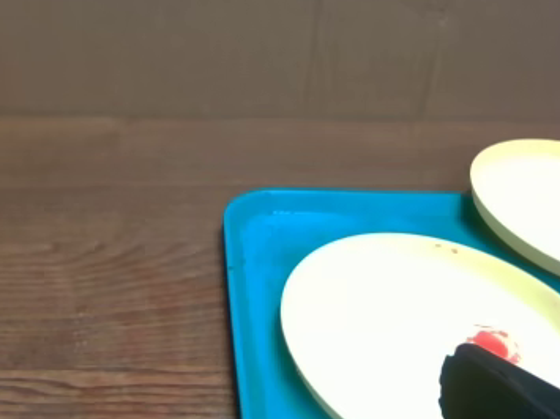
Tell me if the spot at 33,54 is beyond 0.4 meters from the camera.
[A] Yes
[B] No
A
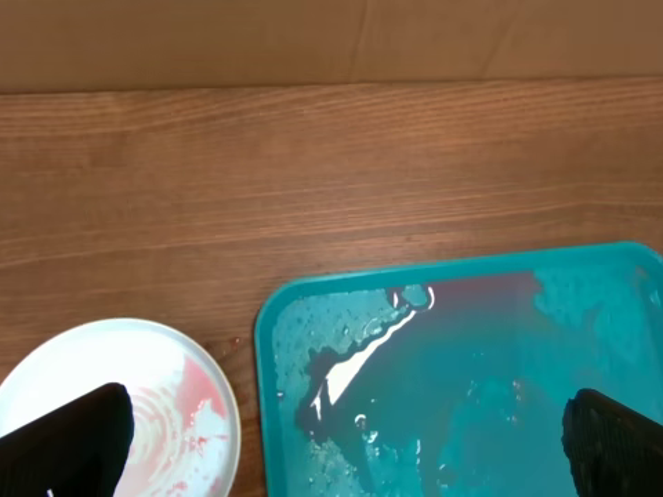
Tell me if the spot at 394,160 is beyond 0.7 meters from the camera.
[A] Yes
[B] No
B
